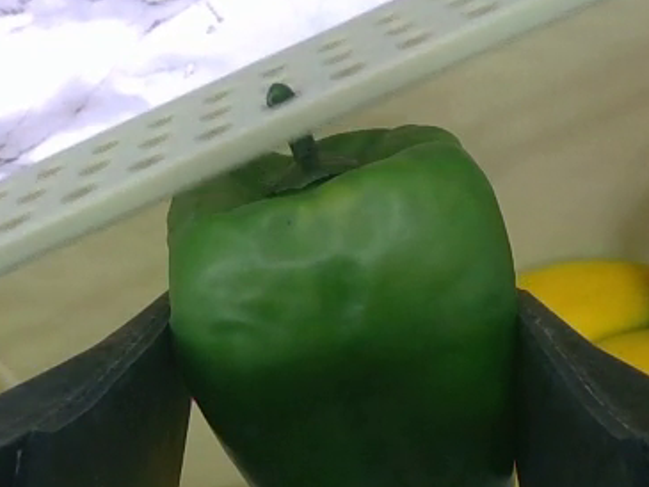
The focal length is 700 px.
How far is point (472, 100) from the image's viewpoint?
22.1 centimetres

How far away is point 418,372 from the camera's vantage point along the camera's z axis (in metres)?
0.123

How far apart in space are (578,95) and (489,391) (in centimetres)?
13.4

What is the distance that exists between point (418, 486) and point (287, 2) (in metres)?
0.249

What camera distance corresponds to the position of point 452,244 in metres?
0.117

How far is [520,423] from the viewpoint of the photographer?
12.6cm

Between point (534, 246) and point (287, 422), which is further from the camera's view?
point (534, 246)

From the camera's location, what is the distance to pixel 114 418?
0.098 m

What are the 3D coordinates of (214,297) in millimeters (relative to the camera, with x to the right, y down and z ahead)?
(-18, 9, 117)

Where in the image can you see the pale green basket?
(345, 52)

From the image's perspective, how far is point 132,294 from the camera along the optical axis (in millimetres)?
230

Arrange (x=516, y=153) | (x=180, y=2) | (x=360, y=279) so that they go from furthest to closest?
(x=180, y=2) > (x=516, y=153) > (x=360, y=279)

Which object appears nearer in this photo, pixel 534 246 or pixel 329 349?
pixel 329 349

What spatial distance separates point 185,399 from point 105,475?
0.036 metres

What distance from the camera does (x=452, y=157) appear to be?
0.401ft

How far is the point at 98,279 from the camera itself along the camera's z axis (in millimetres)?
229

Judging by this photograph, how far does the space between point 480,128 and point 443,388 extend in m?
0.122

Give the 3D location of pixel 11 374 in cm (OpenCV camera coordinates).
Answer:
(-10.3, 4.3, 24.0)
